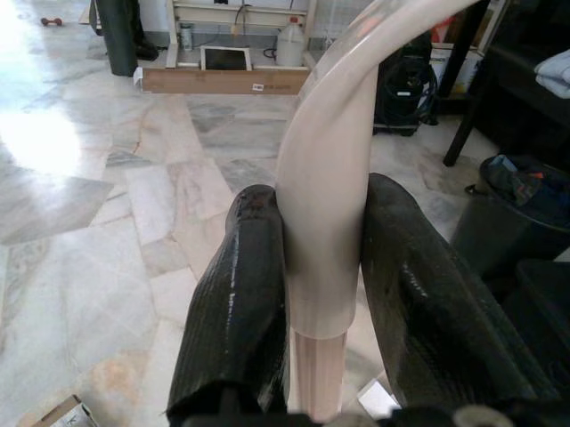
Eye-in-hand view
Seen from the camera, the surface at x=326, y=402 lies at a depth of 5 in.
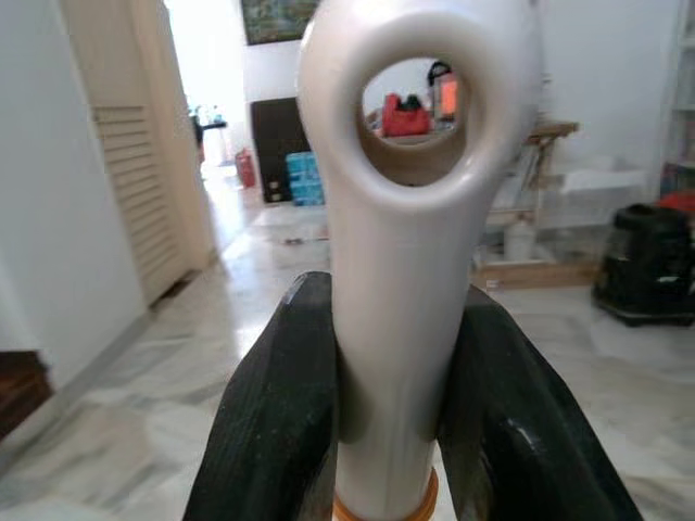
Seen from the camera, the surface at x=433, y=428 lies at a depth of 3 in.
